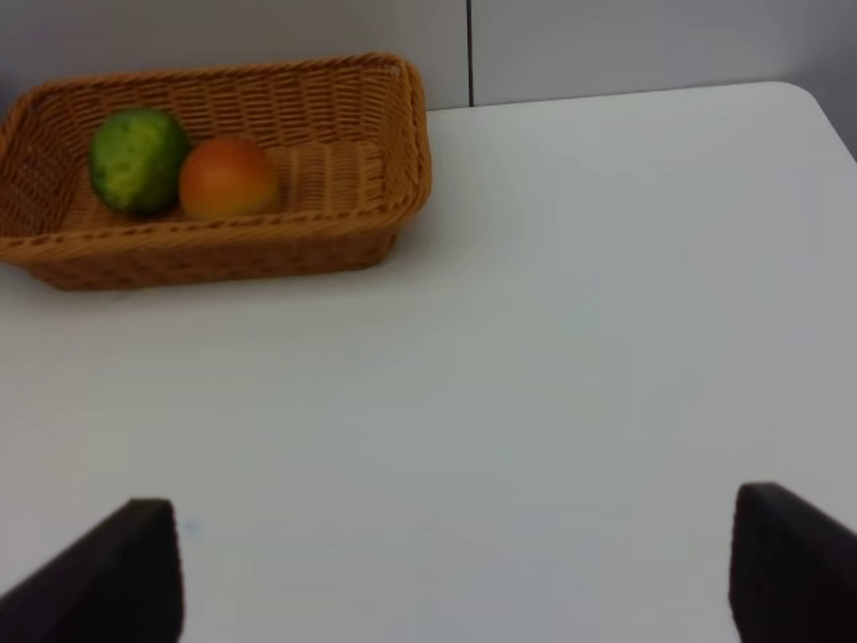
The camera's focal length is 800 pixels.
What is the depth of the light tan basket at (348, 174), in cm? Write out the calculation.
Actual span ~ 15.0 cm
Edges: (204, 68), (221, 281)
Span in pixels = sqrt((221 - 204)**2 + (281 - 68)**2) = 214 px
Distance from the camera = focal length * actual span / span in pixels = 800 * 15.0 / 214 = 56.1 cm
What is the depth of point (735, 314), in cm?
46.8
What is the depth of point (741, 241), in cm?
50.7
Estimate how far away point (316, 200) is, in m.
0.555
